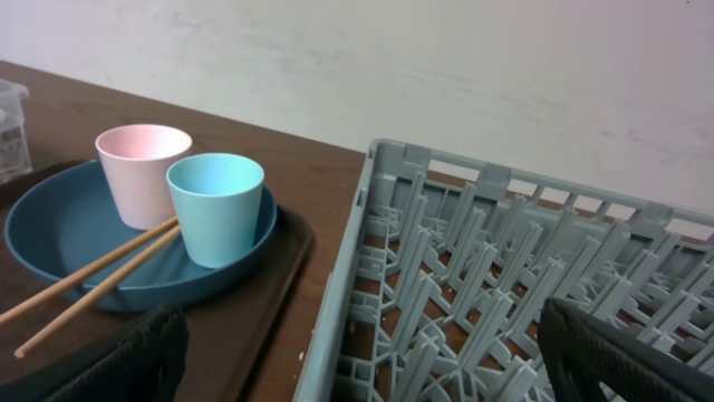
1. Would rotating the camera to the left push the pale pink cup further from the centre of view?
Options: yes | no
no
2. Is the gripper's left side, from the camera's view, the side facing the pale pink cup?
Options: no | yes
yes
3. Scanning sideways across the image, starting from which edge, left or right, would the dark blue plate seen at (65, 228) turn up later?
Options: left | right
right
